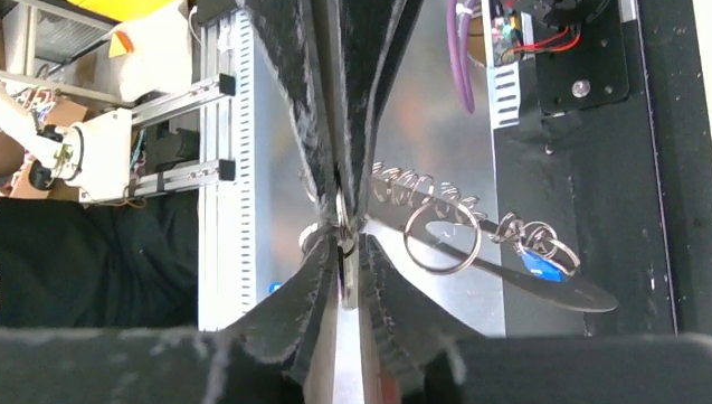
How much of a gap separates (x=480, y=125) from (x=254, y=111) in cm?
33.3

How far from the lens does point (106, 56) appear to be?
100.35 inches

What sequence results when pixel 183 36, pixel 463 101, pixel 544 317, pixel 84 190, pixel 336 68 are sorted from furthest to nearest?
1. pixel 183 36
2. pixel 84 190
3. pixel 463 101
4. pixel 544 317
5. pixel 336 68

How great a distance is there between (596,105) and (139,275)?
32.91 inches

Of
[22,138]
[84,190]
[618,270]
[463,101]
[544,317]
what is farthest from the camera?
[84,190]

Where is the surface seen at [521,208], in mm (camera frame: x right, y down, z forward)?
(147, 6, 431)

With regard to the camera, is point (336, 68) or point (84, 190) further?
point (84, 190)

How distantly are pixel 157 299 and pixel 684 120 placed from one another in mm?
887

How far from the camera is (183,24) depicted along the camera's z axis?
212.5 centimetres

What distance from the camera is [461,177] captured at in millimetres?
469

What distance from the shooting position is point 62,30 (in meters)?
2.538

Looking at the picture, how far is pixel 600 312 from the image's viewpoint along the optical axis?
1.277ft

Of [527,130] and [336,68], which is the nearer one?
[336,68]

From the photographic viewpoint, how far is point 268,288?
0.624m

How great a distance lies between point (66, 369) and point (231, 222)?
663 mm

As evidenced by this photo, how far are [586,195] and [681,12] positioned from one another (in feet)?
0.514

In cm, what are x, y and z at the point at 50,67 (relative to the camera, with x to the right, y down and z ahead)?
(-178.3, -78.4, 275.2)

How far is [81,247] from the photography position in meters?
0.912

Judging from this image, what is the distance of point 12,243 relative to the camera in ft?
2.808

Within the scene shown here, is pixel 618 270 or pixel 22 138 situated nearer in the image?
pixel 618 270

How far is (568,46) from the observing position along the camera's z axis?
1.329 ft

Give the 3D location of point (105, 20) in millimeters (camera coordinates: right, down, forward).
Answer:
(-1247, -902, 2343)

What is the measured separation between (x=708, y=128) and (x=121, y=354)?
429mm
